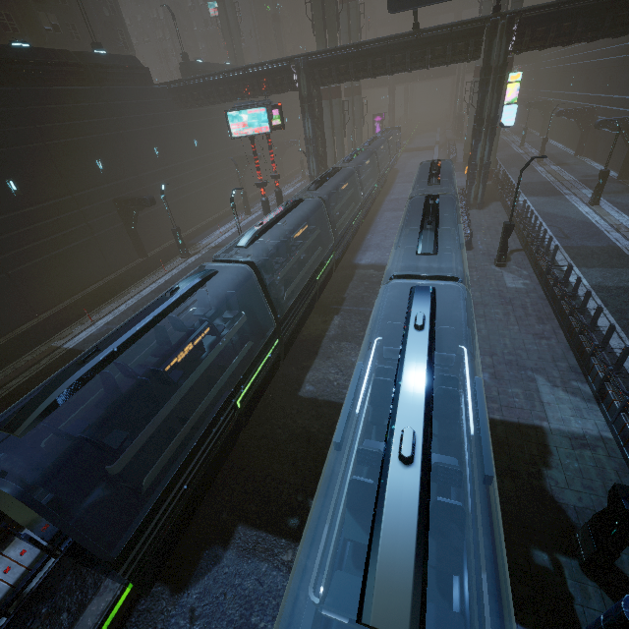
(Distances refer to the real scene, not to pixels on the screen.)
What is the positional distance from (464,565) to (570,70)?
6153 cm

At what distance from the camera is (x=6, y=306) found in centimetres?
1866

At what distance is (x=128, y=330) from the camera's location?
24.7 feet

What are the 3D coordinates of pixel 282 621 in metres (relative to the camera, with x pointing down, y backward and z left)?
(7.38, -7.55, 0.77)

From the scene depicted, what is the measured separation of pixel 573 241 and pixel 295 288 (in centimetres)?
1772

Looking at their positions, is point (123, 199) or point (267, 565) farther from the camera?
point (123, 199)

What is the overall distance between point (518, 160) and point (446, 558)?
47.5 metres

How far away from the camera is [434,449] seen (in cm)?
601

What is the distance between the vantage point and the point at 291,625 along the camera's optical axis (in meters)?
7.48

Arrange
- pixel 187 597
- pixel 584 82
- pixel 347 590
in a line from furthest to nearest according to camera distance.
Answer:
pixel 584 82 → pixel 187 597 → pixel 347 590

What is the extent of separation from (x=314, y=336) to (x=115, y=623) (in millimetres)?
11995

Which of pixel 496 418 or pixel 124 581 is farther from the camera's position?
pixel 496 418

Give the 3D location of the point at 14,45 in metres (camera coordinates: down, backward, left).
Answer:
(-15.99, -18.70, 17.86)

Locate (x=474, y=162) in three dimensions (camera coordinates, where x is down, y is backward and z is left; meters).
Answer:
(-11.78, -24.41, -12.39)

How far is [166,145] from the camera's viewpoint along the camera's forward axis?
28.7m

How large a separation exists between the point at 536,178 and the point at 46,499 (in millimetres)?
41764

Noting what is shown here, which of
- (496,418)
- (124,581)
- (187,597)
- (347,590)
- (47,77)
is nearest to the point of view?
(347,590)

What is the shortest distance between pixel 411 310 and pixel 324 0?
1446 inches

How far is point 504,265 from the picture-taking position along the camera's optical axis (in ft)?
58.5

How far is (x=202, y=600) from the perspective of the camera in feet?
26.5

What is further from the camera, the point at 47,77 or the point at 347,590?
the point at 47,77

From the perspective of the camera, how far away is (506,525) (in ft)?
25.2

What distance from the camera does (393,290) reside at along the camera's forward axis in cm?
867
